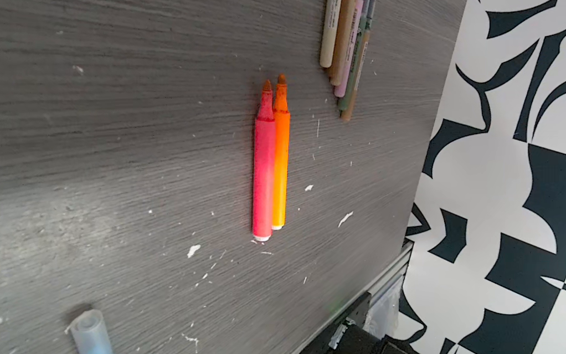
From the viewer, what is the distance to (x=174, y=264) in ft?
0.861

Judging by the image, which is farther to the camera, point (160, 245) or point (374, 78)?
point (374, 78)

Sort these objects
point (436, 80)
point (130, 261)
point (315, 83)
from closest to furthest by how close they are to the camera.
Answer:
point (130, 261) < point (315, 83) < point (436, 80)

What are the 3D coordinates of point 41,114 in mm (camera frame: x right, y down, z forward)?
(-102, -24, 179)

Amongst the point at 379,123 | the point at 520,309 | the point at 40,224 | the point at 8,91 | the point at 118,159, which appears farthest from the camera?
the point at 520,309

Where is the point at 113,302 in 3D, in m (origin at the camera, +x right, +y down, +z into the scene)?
(-0.098, 0.070, 0.234)

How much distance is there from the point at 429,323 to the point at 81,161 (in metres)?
0.770

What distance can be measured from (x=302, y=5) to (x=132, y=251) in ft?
0.653

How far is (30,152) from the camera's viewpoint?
0.590 feet

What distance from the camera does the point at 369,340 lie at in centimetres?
50.6

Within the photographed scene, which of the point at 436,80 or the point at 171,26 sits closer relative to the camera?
the point at 171,26

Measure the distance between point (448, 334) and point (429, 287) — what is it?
0.103 meters

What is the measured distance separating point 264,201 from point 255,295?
0.102m

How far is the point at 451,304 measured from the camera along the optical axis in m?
0.726

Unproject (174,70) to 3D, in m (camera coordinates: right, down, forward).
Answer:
(-0.058, -0.054, 0.220)

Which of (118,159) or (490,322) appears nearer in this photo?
(118,159)

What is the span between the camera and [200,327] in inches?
11.90

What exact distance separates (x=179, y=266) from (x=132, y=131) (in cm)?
9.8

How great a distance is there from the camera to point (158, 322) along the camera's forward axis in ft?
0.871

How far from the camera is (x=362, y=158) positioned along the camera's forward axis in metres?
0.449

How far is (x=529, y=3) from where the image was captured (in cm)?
57.9

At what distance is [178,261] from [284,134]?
0.113m

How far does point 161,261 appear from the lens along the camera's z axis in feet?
0.831
